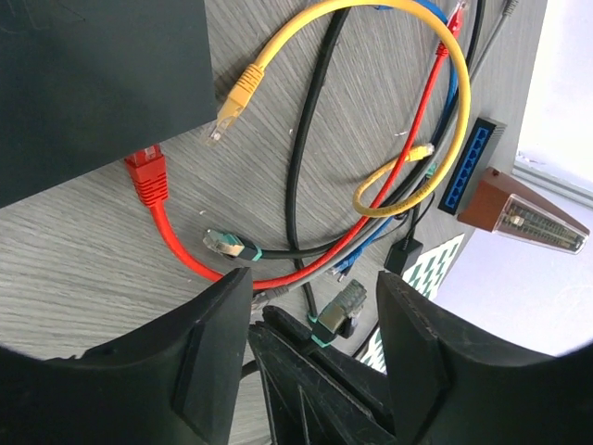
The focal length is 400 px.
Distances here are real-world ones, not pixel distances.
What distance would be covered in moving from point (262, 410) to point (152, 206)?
1.091 ft

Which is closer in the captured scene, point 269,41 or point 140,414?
point 140,414

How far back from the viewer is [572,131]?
75.3 cm

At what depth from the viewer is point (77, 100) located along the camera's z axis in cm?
12.2

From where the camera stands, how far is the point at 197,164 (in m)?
0.202

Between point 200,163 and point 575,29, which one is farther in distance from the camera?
point 575,29

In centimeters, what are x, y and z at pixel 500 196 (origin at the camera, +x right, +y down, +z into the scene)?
(35.0, -4.5, 66.3)

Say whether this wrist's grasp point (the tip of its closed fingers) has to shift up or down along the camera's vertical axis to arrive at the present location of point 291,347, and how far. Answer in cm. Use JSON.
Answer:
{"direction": "down", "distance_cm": 4.0}

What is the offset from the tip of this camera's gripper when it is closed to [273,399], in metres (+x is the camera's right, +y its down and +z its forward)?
(-0.017, 0.072, 0.056)

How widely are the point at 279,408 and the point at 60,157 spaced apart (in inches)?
6.11

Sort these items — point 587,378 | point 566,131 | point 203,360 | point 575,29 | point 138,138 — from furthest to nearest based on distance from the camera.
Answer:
1. point 566,131
2. point 575,29
3. point 138,138
4. point 203,360
5. point 587,378

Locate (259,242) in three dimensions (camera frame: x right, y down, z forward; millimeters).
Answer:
(-24, 14, 276)

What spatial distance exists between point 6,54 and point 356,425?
18.4 centimetres

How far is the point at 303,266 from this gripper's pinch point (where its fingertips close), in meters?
0.183

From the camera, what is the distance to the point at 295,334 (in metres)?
0.193

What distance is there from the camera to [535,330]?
2.883ft

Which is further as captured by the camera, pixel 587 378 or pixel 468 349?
pixel 468 349

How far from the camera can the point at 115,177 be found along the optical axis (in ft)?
0.564

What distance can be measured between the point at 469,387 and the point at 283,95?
198mm

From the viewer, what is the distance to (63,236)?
0.549ft

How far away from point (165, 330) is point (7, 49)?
8.2 cm

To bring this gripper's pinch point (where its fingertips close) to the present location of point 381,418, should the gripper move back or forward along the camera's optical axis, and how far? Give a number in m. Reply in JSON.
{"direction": "forward", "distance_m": 0.035}

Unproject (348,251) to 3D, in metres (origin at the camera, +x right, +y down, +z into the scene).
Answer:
(0.049, 0.027, 0.371)

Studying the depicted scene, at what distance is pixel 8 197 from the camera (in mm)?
121

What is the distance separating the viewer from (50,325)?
18.3 centimetres

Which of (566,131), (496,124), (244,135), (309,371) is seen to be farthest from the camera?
(566,131)

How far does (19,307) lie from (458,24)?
349 mm
